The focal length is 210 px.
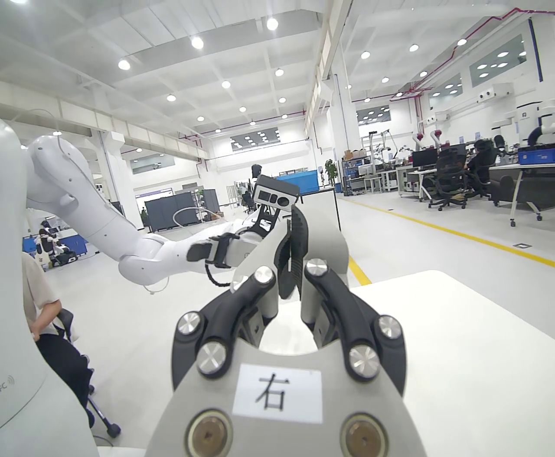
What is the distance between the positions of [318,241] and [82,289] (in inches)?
183.43

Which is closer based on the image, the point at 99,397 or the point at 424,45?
the point at 99,397

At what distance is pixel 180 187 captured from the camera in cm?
710.3

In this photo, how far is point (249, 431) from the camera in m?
0.05

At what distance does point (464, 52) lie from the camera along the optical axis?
200.96 inches

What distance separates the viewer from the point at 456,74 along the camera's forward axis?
577.8cm

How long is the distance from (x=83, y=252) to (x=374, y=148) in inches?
363.70

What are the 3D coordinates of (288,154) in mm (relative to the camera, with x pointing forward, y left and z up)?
(7367, -338, 2266)

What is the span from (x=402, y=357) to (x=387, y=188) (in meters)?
7.16

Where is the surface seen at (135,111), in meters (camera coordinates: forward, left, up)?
(5.617, 4.101, 3.023)

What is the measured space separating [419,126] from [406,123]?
1.335 ft

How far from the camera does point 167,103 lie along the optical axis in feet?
18.42

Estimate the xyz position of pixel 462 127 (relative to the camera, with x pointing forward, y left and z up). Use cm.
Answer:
(578.2, -534.9, 264.8)

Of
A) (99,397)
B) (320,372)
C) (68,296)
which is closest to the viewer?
(320,372)

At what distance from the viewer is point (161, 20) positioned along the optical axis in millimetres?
3205

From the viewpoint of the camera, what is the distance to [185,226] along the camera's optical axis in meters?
6.89

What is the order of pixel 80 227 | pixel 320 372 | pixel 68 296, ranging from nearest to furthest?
pixel 320 372
pixel 80 227
pixel 68 296

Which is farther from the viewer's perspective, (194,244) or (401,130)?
(401,130)

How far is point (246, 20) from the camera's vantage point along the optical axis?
3.68 meters

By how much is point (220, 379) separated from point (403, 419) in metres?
0.05

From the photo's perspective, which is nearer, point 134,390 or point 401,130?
point 134,390

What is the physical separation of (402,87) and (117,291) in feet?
30.67

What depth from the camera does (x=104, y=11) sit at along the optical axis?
2.74m
